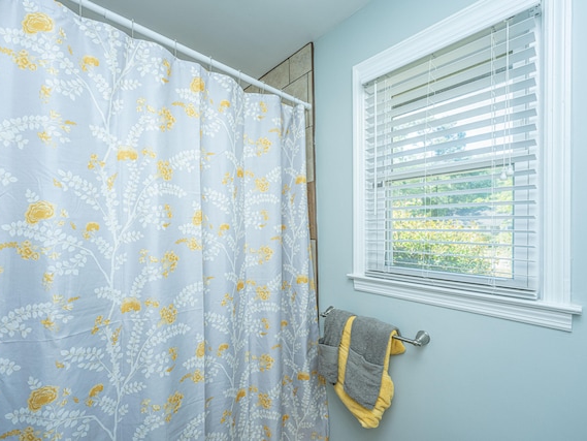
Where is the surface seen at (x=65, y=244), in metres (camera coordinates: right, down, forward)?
(-0.67, 0.07, 0.76)

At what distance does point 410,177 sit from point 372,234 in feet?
1.02

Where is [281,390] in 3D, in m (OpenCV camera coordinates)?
(-0.06, 0.85, 1.31)

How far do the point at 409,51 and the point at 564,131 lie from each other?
628 millimetres

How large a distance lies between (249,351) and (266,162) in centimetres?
91

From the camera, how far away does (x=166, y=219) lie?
3.13 ft

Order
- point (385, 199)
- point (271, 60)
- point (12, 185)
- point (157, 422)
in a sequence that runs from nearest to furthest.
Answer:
1. point (12, 185)
2. point (157, 422)
3. point (385, 199)
4. point (271, 60)

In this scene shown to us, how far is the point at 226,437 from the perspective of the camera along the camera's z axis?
1.10 metres

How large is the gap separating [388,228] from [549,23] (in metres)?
0.80

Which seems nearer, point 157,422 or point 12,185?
point 12,185

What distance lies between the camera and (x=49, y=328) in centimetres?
73

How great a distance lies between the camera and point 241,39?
4.93 ft

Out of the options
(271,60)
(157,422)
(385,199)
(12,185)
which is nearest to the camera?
(12,185)

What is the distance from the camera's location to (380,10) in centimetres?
120

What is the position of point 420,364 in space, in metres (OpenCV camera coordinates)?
(0.50, 0.57, 1.07)

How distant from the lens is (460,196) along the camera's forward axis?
1011 millimetres

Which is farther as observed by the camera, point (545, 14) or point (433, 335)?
point (433, 335)

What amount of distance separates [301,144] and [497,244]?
0.95m

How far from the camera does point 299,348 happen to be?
1.36m

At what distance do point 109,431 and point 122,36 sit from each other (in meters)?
1.30

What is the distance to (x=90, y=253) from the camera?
0.80 m

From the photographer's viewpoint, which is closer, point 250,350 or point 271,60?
point 250,350

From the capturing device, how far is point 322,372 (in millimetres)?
1270
